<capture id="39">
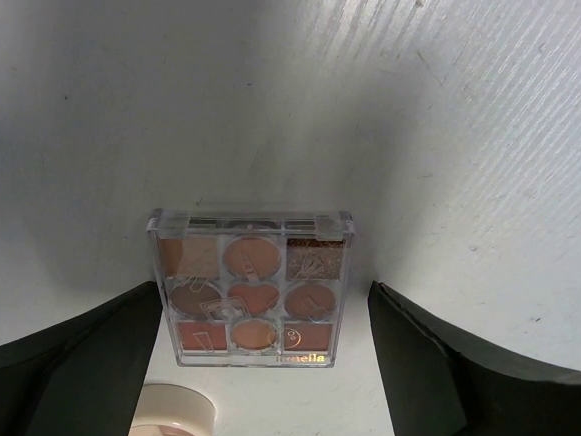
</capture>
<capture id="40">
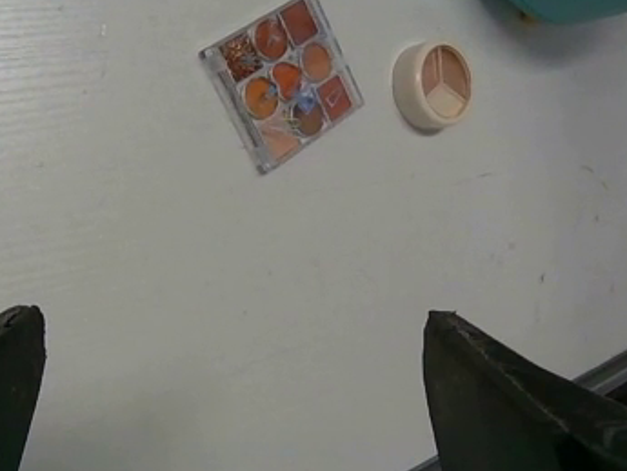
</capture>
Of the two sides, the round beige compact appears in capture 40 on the right.
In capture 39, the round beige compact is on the left.
